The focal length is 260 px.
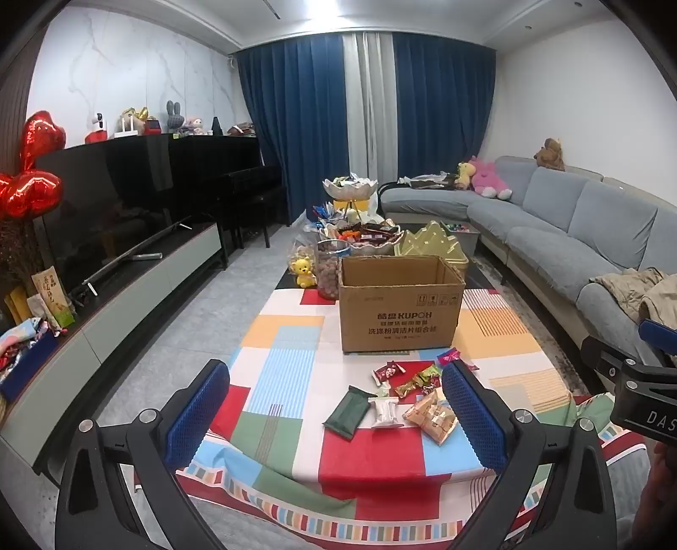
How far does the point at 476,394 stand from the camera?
0.08 meters

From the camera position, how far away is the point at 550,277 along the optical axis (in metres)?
0.89

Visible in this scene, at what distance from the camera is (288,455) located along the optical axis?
1.052ft

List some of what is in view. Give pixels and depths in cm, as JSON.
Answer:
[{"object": "tan crinkly bag", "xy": [432, 417], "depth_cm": 33.2}, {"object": "cardboard box", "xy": [400, 303], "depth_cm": 44.7}, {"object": "small red bar", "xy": [388, 372], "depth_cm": 43.9}, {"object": "white sachet", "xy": [386, 413], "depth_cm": 35.7}, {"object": "patchwork tablecloth", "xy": [292, 339], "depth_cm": 56.5}, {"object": "dark green packet", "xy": [346, 411], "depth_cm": 38.2}]

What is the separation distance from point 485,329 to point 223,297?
1.49 m

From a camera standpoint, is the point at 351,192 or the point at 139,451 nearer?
the point at 139,451

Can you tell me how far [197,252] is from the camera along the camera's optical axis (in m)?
1.53

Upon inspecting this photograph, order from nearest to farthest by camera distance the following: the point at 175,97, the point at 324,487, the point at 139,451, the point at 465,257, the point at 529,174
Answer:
the point at 139,451
the point at 324,487
the point at 465,257
the point at 175,97
the point at 529,174

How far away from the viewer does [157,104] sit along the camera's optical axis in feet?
4.13

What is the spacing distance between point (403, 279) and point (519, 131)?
2850mm

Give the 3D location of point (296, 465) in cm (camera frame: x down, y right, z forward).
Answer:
(25.4, -5.6, 30.7)

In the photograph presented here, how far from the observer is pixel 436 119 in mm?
2296

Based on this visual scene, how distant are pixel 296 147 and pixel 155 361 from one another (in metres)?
2.50

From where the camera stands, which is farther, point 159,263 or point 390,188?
point 390,188

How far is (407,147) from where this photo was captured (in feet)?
8.23

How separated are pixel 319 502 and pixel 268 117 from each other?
3.16m

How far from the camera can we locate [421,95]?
85.60 inches

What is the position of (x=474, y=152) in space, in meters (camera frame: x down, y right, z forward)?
(-1.569, 1.610, 2.403)
